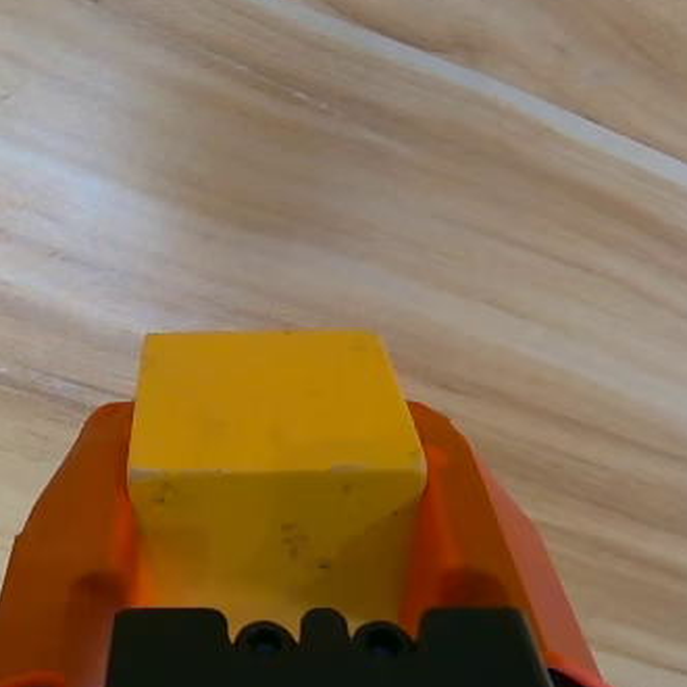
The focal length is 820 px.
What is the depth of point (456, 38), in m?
0.20
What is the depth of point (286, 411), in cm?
12.2
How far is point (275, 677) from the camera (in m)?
0.08
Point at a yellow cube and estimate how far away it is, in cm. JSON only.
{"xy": [275, 446], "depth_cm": 11.6}
